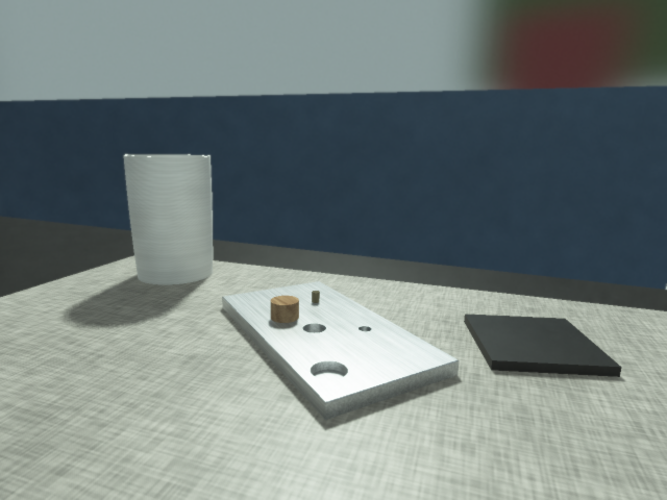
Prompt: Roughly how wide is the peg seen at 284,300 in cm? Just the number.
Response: 1.8

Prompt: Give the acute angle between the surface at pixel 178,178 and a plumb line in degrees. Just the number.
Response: 0

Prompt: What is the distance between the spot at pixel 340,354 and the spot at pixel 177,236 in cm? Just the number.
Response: 19.9

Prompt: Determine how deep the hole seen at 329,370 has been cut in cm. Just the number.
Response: 0.5

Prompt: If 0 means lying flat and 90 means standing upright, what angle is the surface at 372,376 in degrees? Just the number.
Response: 0

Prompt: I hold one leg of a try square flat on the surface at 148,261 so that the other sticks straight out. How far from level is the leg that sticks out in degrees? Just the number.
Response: 3

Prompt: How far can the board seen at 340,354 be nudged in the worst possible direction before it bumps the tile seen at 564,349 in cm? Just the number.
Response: 2.1

